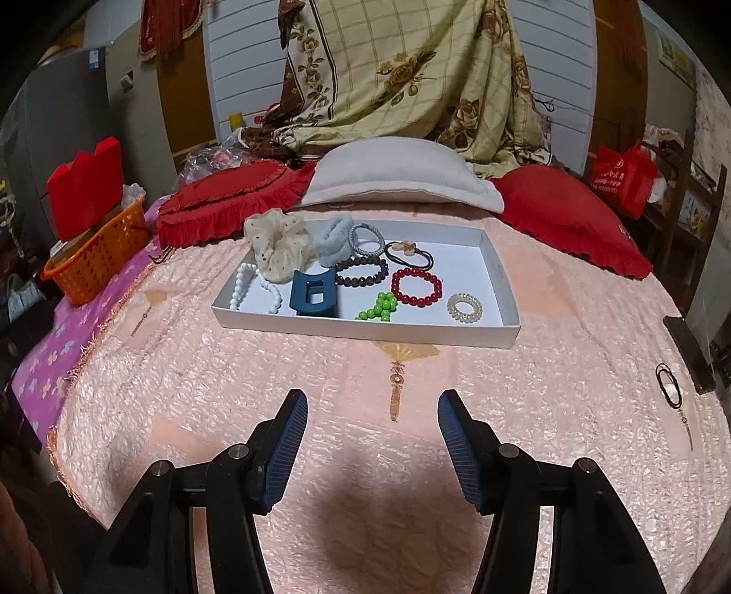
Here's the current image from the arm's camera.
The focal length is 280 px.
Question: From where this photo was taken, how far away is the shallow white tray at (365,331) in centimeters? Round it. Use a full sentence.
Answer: The picture puts the shallow white tray at (365,331) at a depth of 28 cm.

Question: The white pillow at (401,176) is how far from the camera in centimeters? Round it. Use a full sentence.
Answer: In camera coordinates, the white pillow at (401,176) has a depth of 46 cm.

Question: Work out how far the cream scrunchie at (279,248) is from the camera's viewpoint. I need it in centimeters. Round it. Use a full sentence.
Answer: The camera sees the cream scrunchie at (279,248) at a depth of 36 cm.

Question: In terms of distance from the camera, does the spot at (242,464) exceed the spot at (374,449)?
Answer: no

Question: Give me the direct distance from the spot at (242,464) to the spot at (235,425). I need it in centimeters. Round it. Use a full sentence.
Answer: The spot at (235,425) lies at a distance from the spot at (242,464) of about 18 cm.

